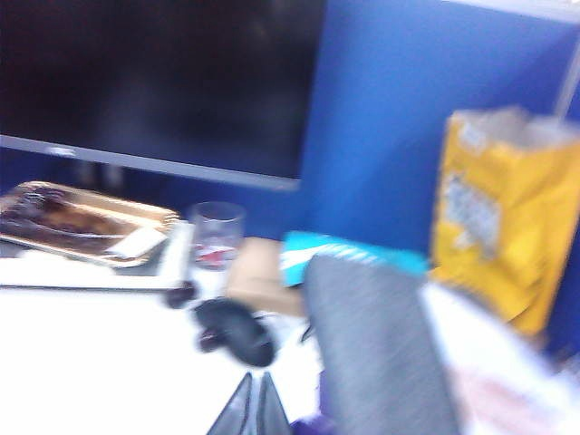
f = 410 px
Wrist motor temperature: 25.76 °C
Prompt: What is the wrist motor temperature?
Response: The wrist motor temperature is 25.76 °C.

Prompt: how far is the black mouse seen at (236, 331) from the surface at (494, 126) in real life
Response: 409 millimeters.

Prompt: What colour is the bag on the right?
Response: Yellow

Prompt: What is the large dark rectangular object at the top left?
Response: A monitor

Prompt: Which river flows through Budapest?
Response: The Danube flows through Budapest.

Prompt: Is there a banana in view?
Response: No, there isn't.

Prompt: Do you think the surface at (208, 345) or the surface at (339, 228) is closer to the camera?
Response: The surface at (208, 345).

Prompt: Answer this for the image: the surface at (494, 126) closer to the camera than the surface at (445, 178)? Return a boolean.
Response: True

